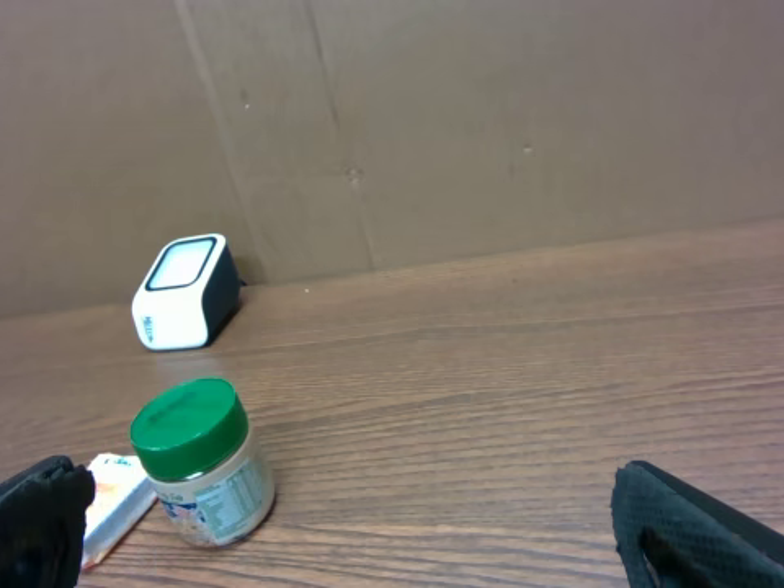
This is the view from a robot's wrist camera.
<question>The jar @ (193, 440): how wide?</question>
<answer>About 6.1 cm.</answer>
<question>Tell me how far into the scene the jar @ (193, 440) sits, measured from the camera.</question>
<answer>It's roughly 29.1 cm from the lens.</answer>
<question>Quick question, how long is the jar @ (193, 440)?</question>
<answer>10.0 cm, roughly.</answer>
